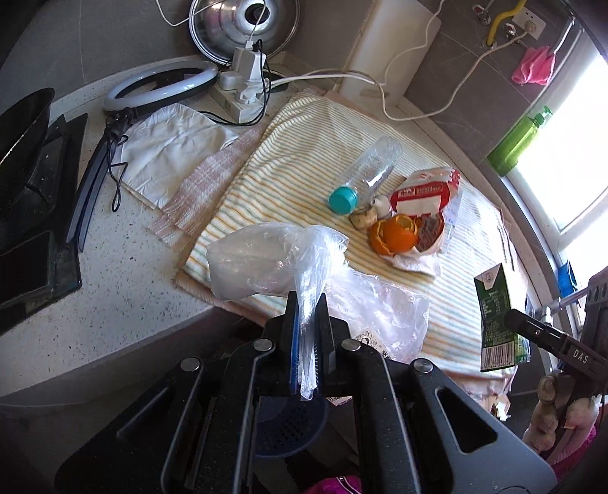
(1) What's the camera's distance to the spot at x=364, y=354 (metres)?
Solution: Estimated at 0.073 m.
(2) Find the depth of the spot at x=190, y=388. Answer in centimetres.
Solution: That's 5.4 cm.
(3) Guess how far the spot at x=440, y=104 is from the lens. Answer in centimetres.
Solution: 53.5 cm, roughly.
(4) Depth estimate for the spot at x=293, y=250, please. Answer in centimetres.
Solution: It's roughly 12.3 cm from the lens.
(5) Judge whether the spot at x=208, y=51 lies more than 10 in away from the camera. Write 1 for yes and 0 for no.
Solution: 1
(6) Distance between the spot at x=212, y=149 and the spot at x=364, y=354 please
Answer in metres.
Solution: Straight line: 0.330 m.
